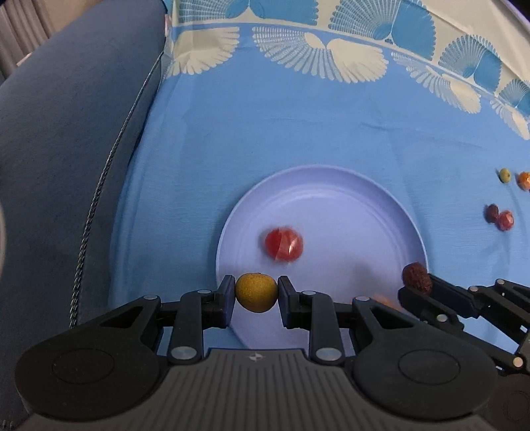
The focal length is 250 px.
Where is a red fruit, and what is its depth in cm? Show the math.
Pixel: (284, 243)
Opposite edges: (264, 244), (302, 244)
Apparent size = 302 - 264 = 38 px
Real size ~ 3.3 cm
Depth = focal length * real size / apparent size = 250 * 3.3 / 38 = 21.7 cm
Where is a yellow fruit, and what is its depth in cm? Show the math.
Pixel: (256, 290)
Opposite edges: (256, 273), (256, 312)
Apparent size = 312 - 273 = 39 px
Real size ~ 2.3 cm
Depth = focal length * real size / apparent size = 250 * 2.3 / 39 = 14.7 cm
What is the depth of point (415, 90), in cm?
35.3
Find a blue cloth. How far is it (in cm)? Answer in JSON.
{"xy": [229, 121], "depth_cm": 30.1}
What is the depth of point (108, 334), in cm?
6.1
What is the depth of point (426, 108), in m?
0.333
